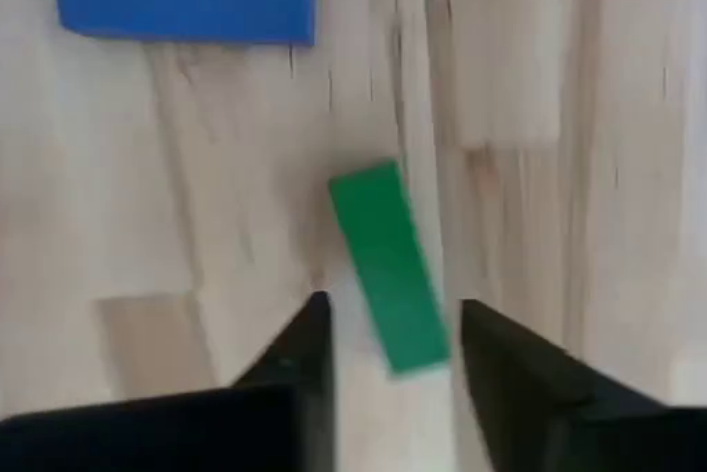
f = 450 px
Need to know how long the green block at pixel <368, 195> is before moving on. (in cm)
7.0 cm

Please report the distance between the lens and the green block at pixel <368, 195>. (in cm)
14.5 cm

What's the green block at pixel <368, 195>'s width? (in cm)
2.2 cm

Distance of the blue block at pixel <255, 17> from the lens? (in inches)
5.4 in

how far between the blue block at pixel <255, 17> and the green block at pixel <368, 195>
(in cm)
6.4 cm

